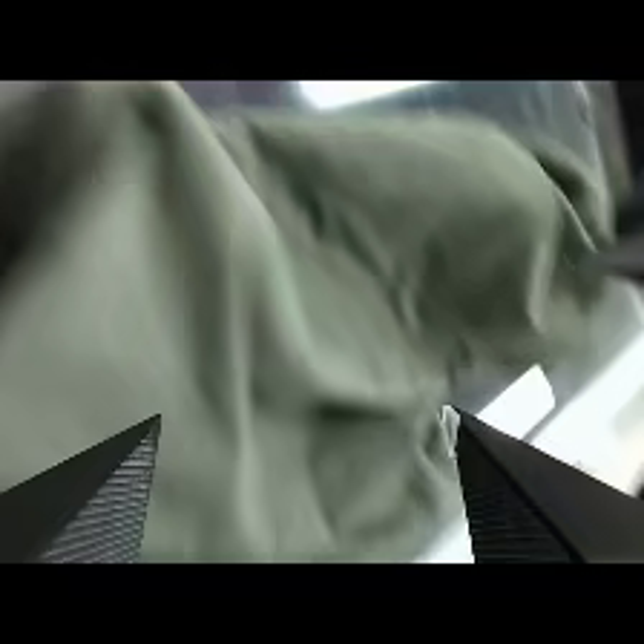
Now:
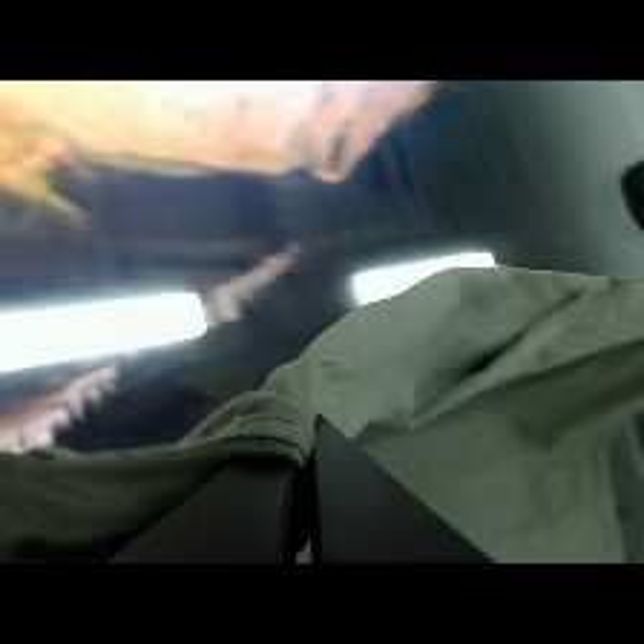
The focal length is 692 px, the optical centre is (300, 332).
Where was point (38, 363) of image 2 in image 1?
out of view
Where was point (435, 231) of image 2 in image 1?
out of view
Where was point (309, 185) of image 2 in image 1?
out of view
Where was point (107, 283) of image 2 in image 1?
out of view
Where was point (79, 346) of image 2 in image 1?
out of view
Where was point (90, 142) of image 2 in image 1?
out of view
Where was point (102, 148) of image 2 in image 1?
out of view
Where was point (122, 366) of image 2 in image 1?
out of view
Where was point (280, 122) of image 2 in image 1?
out of view
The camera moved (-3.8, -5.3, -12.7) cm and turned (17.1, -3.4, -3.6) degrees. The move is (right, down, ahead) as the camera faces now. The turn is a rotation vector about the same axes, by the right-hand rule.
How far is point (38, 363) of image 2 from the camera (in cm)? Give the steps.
Match in image 1: out of view, so can't triangulate
Estimated depth: about 41.5 cm
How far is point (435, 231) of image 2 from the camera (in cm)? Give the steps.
Match in image 1: out of view, so can't triangulate
Estimated depth: about 68.3 cm
